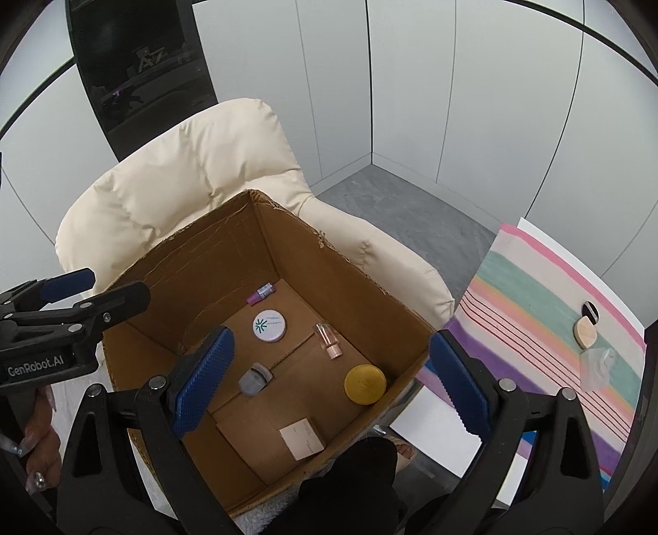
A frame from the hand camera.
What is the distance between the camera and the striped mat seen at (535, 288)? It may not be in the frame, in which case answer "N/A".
36.7 cm.
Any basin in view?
No.
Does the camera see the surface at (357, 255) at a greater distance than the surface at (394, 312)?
Yes.
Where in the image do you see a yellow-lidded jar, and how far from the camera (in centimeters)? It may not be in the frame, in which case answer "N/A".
(365, 384), 29.9 cm
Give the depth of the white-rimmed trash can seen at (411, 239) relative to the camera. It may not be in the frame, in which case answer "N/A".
N/A
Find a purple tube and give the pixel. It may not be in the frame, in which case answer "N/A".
(260, 293)
